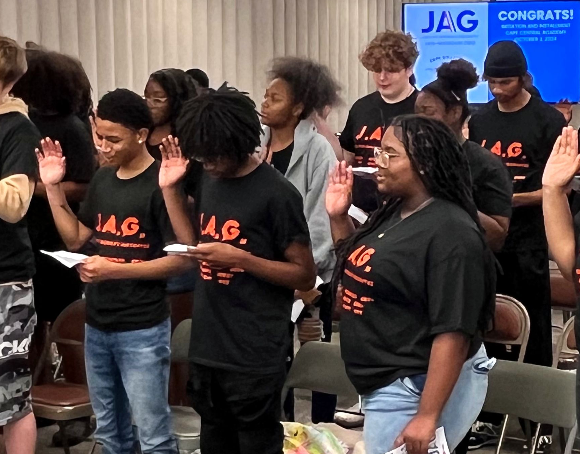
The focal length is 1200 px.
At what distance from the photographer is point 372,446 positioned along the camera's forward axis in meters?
3.18

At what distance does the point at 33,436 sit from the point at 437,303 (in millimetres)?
2105

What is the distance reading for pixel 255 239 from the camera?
3.61m

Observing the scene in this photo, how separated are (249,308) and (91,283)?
0.67 metres

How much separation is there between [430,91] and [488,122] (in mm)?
651

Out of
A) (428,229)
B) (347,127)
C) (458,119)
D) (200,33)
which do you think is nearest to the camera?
(428,229)

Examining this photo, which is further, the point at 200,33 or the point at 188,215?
the point at 200,33

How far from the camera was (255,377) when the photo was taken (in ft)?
11.8

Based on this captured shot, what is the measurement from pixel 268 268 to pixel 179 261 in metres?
0.40

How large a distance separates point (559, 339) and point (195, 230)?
1835 millimetres

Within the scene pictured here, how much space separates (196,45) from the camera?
9.96 m

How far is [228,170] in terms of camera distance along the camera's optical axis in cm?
366

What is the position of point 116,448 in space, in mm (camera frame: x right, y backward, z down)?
(-589, -4136, 757)

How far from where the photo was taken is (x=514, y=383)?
11.9 ft

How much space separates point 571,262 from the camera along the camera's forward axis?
3.12 m

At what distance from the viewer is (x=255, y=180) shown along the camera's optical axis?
3662 millimetres

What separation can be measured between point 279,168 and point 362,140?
1.00 meters

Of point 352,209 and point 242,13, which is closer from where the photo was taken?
point 352,209

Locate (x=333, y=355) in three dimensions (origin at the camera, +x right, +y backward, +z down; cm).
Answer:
(15, -402, 43)

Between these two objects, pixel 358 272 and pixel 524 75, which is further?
pixel 524 75

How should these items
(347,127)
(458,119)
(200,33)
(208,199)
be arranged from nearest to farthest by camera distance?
(208,199), (458,119), (347,127), (200,33)

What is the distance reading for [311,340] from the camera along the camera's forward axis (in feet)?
16.4

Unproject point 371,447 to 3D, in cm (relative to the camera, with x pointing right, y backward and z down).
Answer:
(22, -318, 59)
